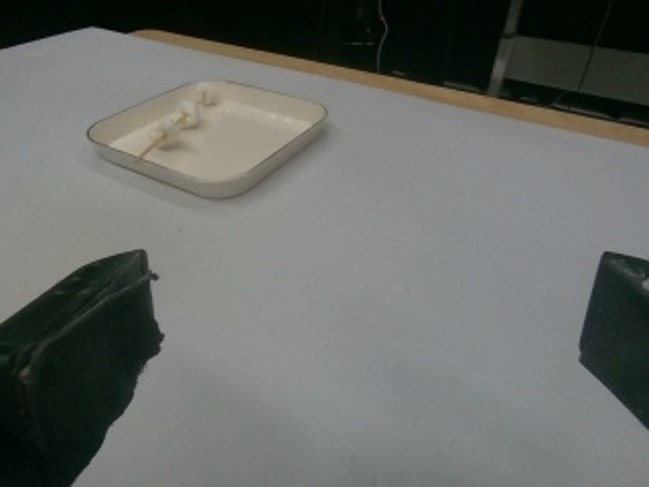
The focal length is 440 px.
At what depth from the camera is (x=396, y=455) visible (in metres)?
0.17

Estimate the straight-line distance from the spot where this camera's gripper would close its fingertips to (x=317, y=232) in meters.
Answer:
0.16

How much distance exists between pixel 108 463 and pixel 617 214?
0.32m

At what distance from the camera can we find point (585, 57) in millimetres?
1517

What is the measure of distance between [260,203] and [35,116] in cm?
25.9

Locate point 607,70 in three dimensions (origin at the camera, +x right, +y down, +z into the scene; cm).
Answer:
(97.2, -59.7, 150.9)

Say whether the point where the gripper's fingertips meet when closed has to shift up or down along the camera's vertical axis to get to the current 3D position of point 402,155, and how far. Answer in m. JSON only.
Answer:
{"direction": "up", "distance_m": 0.076}

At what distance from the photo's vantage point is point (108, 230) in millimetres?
269

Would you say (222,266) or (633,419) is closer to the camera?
(633,419)

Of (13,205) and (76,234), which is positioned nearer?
(76,234)

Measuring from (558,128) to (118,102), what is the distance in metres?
0.41

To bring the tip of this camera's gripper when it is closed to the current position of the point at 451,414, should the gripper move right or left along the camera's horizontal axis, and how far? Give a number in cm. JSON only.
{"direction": "right", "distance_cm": 4.4}

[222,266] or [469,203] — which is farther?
[469,203]

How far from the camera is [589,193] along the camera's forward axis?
30.8 centimetres

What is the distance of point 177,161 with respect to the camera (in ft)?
1.09

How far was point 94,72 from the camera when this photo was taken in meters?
0.49

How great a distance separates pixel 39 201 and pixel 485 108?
0.41 meters

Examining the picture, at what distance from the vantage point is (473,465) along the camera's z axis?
6.45 inches

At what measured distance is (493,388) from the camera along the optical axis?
0.19m

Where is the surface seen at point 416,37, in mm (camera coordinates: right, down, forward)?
(368, -823, 1756)

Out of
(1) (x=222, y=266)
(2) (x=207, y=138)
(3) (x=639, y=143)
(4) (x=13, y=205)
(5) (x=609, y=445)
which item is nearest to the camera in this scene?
(5) (x=609, y=445)

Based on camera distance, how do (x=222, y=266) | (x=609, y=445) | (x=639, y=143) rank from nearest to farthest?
(x=609, y=445) → (x=222, y=266) → (x=639, y=143)

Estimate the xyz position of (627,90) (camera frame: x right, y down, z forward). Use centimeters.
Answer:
(104.7, -53.0, 151.7)

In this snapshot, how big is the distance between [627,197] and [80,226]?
0.36m

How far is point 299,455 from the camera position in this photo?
0.543ft

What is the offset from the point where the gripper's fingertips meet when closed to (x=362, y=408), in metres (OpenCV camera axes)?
(0.007, 0.061, 0.068)

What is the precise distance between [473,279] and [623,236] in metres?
0.11
